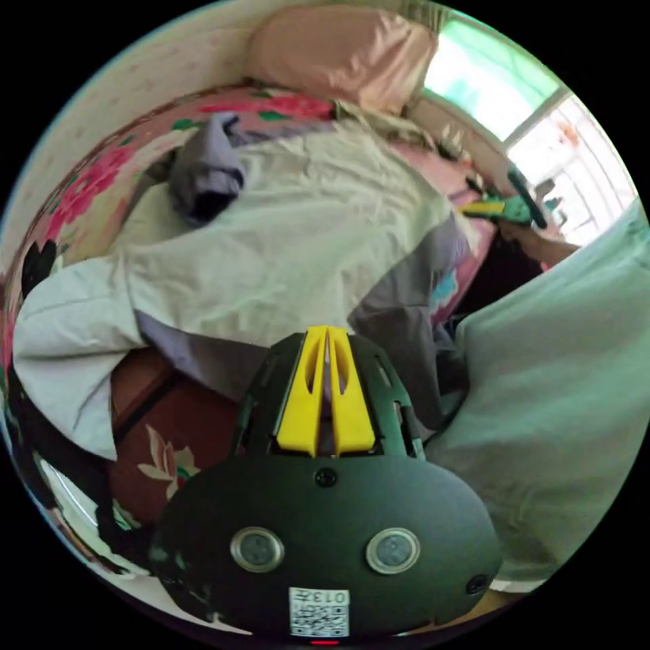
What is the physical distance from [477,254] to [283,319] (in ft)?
1.896

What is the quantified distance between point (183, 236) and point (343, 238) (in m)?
0.230

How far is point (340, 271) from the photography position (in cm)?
25.1

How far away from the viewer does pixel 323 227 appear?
0.266m

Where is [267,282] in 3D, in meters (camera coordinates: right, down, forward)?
(-0.073, -0.059, 0.225)

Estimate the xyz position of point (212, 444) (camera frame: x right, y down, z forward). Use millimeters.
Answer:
(-138, 137, 181)

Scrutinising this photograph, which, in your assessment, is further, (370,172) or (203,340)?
(370,172)

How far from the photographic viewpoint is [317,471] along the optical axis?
0.047 metres

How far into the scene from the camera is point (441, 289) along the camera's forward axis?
0.333 meters

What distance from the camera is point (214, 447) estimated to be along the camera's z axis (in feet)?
0.593

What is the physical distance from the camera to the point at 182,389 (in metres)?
0.185

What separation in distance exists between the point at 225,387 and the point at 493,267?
0.865m

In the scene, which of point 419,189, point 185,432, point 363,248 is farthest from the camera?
point 419,189

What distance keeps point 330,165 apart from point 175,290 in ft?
1.263

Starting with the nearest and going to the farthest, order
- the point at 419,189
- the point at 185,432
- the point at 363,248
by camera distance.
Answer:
the point at 185,432, the point at 363,248, the point at 419,189

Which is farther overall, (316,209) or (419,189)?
(419,189)

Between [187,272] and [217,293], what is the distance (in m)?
0.049

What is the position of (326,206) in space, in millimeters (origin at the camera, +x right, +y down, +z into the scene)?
(-1, -206, 280)

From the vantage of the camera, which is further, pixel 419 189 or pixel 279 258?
pixel 419 189

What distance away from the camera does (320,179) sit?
0.979ft

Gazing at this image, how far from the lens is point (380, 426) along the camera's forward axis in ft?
0.213

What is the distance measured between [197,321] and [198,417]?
11.4 centimetres

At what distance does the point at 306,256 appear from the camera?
0.246 m
